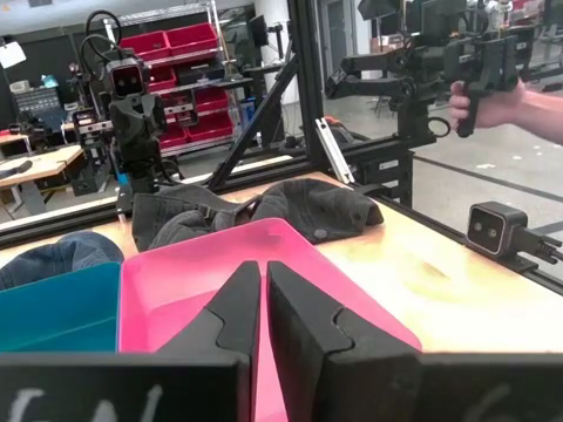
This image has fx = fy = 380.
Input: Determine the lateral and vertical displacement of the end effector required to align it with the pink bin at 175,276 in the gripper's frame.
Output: left: 7.5 centimeters and down: 16.4 centimeters
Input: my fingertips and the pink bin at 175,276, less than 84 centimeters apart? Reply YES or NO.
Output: YES
